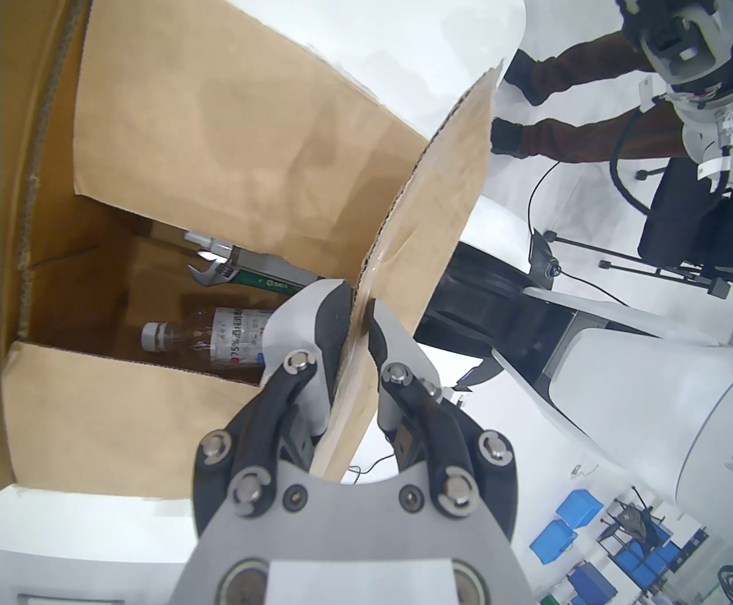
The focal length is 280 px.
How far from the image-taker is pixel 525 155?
1.009m

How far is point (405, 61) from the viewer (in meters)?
0.294

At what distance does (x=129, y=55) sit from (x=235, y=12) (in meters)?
0.057

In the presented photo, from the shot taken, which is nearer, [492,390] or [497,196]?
[497,196]

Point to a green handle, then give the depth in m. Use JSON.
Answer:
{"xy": [240, 273], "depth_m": 0.284}

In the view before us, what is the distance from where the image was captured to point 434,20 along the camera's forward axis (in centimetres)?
28.7

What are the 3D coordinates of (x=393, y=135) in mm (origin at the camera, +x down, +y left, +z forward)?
(-107, -24, 171)

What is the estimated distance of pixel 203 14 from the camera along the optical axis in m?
0.120

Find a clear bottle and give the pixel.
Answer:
(213, 340)

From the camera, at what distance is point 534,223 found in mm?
1243

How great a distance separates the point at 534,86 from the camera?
0.953 meters

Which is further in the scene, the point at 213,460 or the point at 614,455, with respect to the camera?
the point at 614,455

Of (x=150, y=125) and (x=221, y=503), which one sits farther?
(x=150, y=125)

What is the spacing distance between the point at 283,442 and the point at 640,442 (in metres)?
0.465

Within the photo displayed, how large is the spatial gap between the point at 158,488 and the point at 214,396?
3.46 inches

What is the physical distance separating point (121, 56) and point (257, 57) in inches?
2.63

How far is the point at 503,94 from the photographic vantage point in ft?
3.275

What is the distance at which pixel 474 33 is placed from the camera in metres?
0.306

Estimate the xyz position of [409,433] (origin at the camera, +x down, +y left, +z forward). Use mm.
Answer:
(39, -16, 81)
